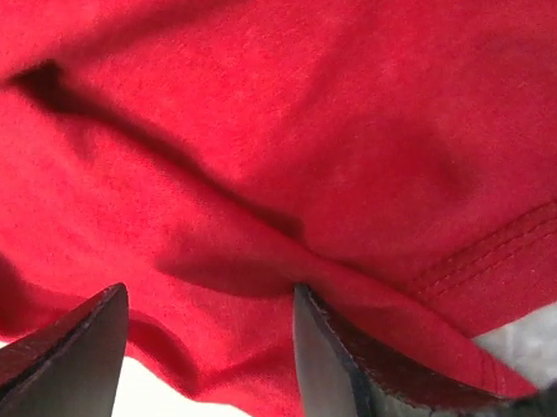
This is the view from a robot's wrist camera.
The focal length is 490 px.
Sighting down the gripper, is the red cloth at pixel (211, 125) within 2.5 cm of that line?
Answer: nope
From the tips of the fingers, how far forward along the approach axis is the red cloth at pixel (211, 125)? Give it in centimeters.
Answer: 2.6 cm
